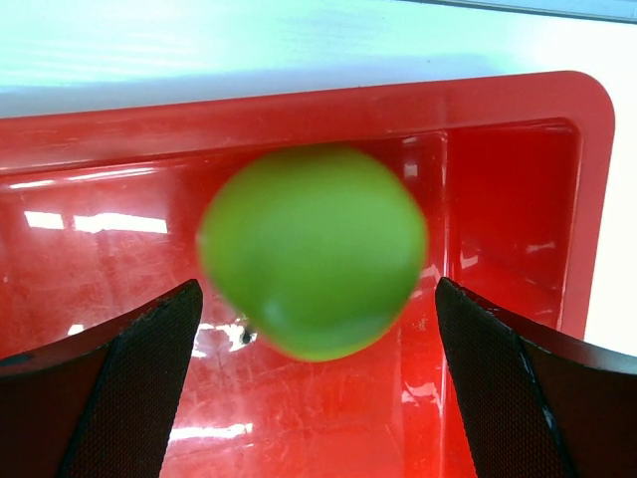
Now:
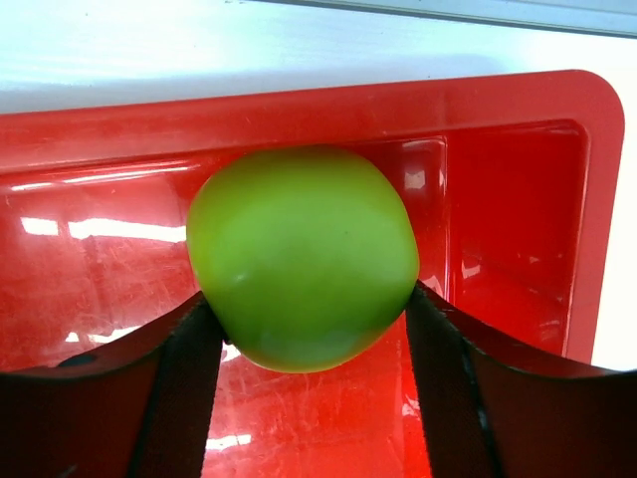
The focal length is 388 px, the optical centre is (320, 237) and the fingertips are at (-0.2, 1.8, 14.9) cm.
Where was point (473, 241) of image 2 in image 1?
[471, 233]
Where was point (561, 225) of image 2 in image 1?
[555, 217]
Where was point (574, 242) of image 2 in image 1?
[568, 234]
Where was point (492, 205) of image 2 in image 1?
[489, 198]
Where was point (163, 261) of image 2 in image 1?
[173, 253]
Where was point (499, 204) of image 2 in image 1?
[496, 197]
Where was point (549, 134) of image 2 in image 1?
[545, 132]
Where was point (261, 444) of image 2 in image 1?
[267, 430]
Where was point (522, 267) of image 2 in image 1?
[518, 257]
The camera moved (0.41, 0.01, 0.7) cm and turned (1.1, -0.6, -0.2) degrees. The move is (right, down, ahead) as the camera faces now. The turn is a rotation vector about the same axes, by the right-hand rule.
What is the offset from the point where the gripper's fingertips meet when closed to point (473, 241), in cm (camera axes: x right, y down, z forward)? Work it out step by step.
Match in image 1: (471, 233)
Lens distortion: small
With the camera's turn undone = (471, 233) rotated by (-1.1, 0.6, 0.2) degrees = (476, 241)
Parallax in x = 476 − 473 = 3 px, too small to triangulate
Estimated depth ≈ 18.9 cm
Right of the camera = (x − centre x) × depth / focal length = (473 − 320) × 18.9 / 388 = 7.5 cm
Down from the camera = (y − centre y) × depth / focal length = (241 − 237) × 18.9 / 388 = 0.2 cm
Offset = (right, down, depth) − fingertips = (7.5, 0.2, 18.9) − (-0.2, 1.8, 14.9) = (7.7, -1.6, 4.0) cm
Between the fingers? no
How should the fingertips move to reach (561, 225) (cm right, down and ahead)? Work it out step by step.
Match in image 1: (555, 217)
Lens distortion: small
With the camera's turn undone = (555, 217) rotated by (-1.1, 0.6, 0.2) degrees = (560, 225)
Parallax in x = 560 − 561 = -1 px, too small to triangulate
Estimated depth ≈ 14.0 cm
Right of the camera ≈ 8.9 cm
Down from the camera ≈ -0.4 cm
Offset = (right, down, depth) − fingertips = (8.9, -0.4, 14.0) − (-0.2, 1.8, 14.9) = (9.1, -2.2, -0.9) cm
Between the fingers? no
